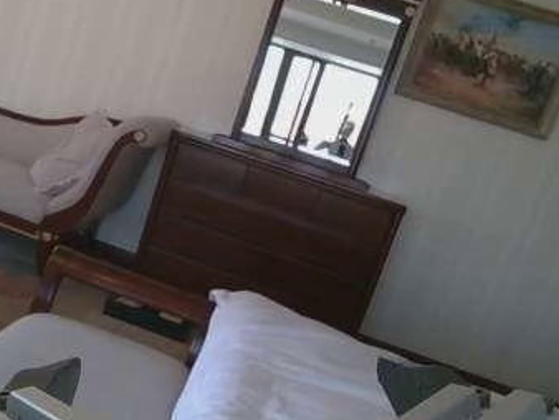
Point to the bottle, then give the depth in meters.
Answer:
I can't spot any bottle.
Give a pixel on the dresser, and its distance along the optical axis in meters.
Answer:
(x=265, y=222), 3.16 m
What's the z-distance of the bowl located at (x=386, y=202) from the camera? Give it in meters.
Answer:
This image doesn't seem to have a bowl in it.
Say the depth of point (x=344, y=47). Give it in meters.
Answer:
Roughly 3.46 m from the viewpoint.
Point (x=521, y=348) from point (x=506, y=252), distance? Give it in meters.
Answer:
Estimated: 0.53 m.
